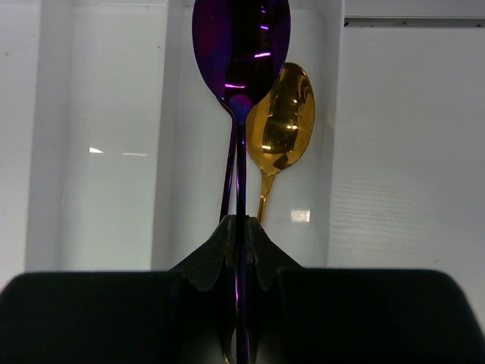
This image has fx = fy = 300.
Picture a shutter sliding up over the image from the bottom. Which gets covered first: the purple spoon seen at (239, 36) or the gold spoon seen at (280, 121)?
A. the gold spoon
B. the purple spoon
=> A
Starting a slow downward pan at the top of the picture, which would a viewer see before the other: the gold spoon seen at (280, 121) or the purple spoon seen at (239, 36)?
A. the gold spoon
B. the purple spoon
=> B
